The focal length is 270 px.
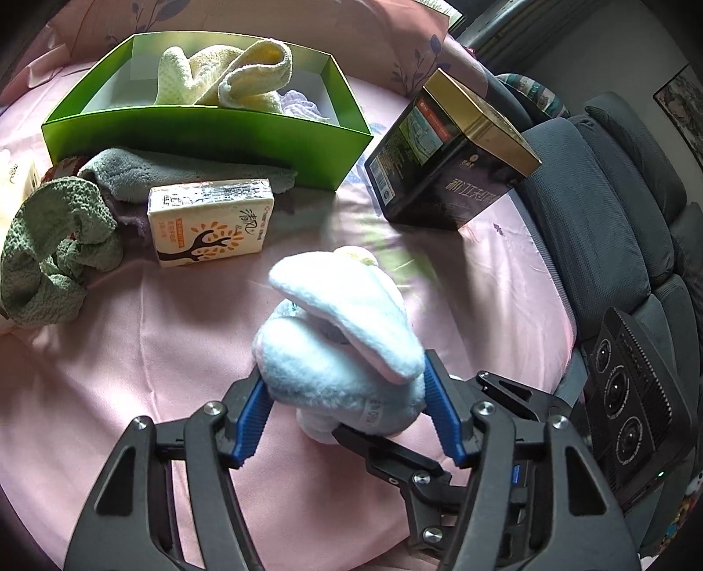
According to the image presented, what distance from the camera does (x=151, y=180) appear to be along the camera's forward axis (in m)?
0.119

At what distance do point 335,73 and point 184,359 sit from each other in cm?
32.2

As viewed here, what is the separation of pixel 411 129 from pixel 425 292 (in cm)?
15.7

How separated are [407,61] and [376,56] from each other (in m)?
0.075

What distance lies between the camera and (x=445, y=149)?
19.3cm

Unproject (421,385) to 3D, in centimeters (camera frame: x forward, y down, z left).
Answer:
(10.5, 4.1, -2.9)

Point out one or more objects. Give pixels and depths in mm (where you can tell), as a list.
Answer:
- yellow towel (229, 75): 109 mm
- crumpled green cloth (57, 246)
- tissue packet (211, 220): 131 mm
- open green box (207, 128): 140 mm
- grey towel (176, 171): 131 mm
- pink bed sheet (154, 343): 124 mm

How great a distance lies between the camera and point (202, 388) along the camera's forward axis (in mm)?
129

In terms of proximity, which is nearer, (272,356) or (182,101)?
(272,356)

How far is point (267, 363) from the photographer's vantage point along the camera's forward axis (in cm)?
9.5

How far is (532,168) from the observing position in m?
0.218

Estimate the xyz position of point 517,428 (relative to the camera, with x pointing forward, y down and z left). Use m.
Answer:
(0.069, 0.047, -0.055)

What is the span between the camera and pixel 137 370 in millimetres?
112

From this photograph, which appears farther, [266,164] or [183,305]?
[266,164]

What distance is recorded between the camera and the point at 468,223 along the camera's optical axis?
1.160 feet

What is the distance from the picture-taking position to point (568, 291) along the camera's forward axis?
59.5 cm

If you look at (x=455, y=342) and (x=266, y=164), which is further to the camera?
(x=455, y=342)

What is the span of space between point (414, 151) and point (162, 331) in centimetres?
24.6
